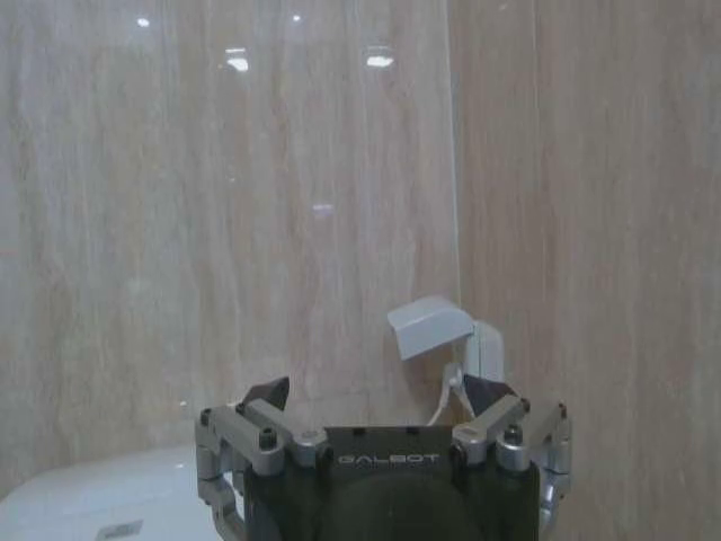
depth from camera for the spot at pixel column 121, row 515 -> 36.5 cm
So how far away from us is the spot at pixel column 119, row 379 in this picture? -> 56.9 cm
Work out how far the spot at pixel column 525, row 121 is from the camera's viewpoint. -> 42.4 cm
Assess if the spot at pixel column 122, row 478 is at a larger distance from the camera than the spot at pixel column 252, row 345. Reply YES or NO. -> NO
